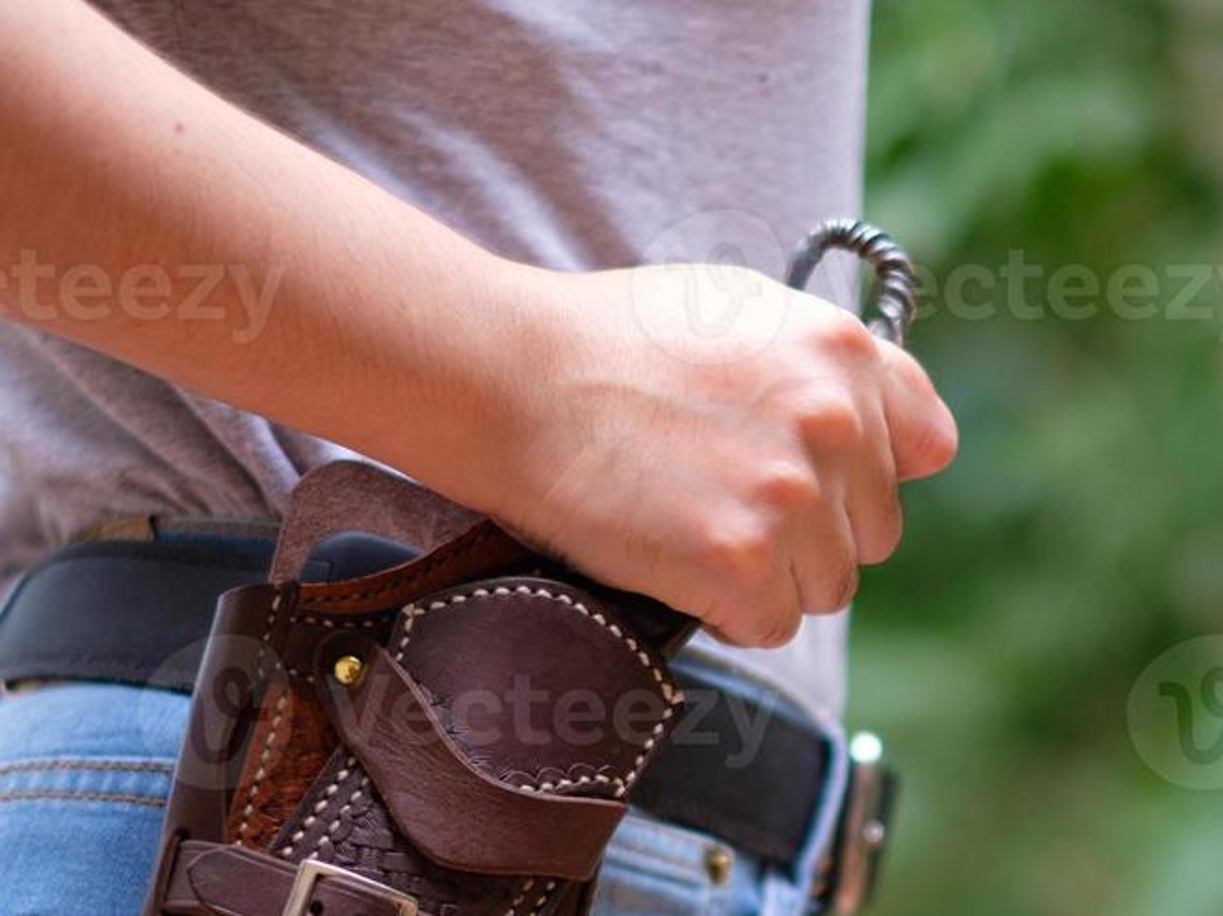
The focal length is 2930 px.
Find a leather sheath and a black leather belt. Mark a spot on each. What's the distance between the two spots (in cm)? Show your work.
Leather sheath: pixel (374, 896), depth: about 70.0 cm
Black leather belt: pixel (199, 560), depth: about 76.8 cm
Difference across the image: about 10.2 cm
Depth difference = 76.8 - 70.0 = 6.8 cm
Distance = sqrt(difference across the image^2 + depth difference^2) = sqrt(10.2^2 + 6.8^2) = 12.3 cm
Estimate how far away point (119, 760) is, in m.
0.75
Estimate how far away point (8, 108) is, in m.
0.65
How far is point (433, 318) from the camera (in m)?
0.70
